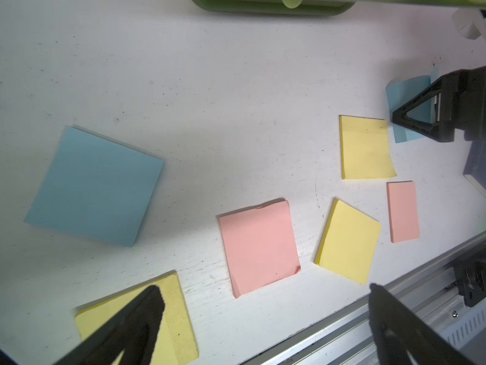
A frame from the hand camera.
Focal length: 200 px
How far ahead along the tool axis is the pink note seen at (258,231) from the TCP?
Roughly 0.107m.
Do we move right or left to line up with the light blue sticky note seen at (91,200)?
Should be left.
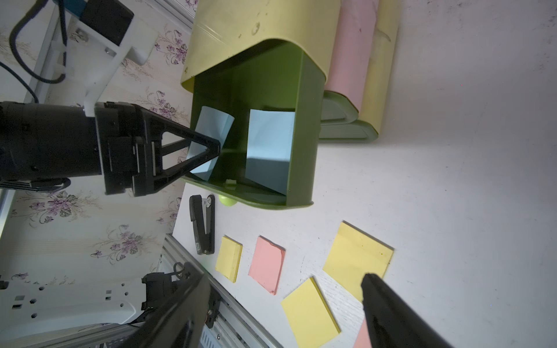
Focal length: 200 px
How far ahead along the tool axis is the pink note seen at (265,267) from the TCP?
Roughly 0.201m.
Do we move right or left to line up with the pink note seen at (265,267)?
Should be left.
